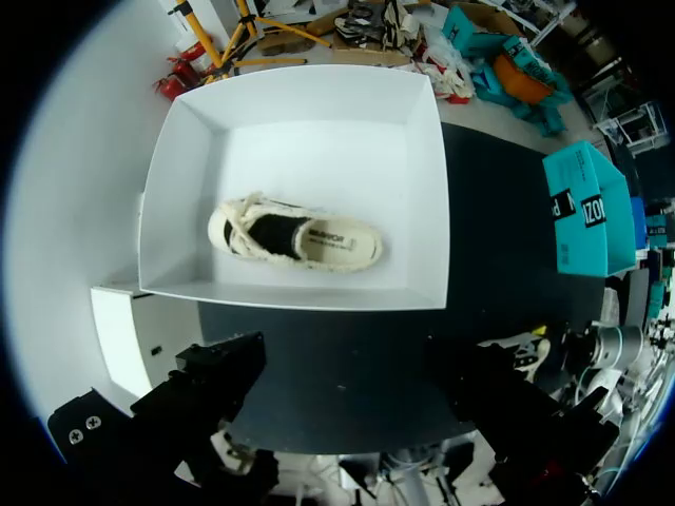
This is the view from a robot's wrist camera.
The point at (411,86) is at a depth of 0.23 m.
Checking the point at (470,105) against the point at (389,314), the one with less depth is the point at (389,314).
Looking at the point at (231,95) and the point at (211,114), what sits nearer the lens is the point at (231,95).
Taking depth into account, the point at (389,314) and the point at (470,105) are 1.65 m apart.
